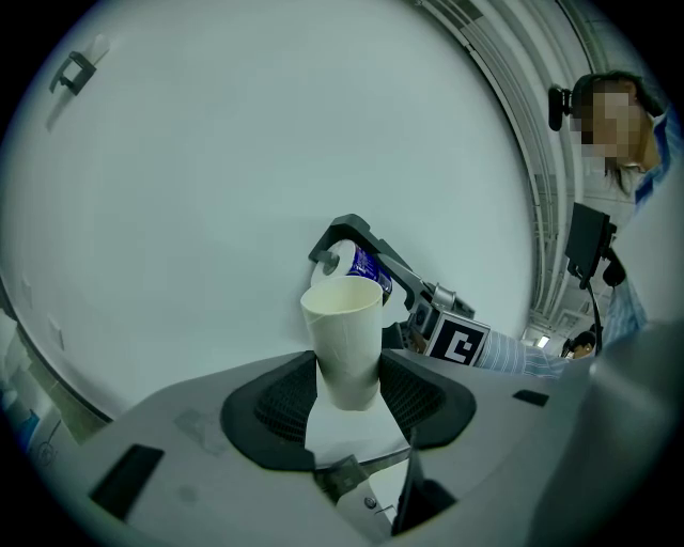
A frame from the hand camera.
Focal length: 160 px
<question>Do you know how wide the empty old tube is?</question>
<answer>That'd be about 1.7 inches.</answer>
